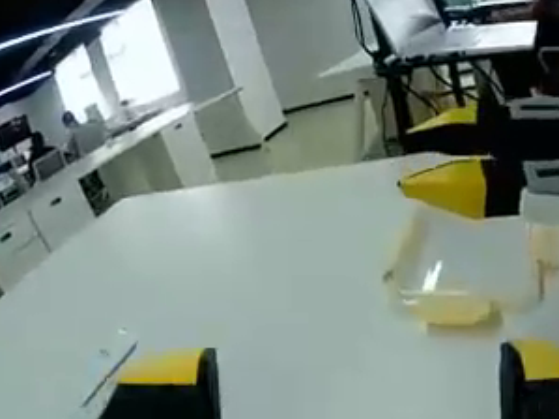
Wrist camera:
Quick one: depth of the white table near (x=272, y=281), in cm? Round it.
roughly 46 centimetres

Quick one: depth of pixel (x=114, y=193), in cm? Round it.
roughly 358 centimetres

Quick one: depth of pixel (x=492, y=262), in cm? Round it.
roughly 33 centimetres

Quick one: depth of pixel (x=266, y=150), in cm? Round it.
roughly 426 centimetres

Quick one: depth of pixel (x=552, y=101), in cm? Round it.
roughly 21 centimetres

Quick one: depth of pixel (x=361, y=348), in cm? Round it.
roughly 31 centimetres

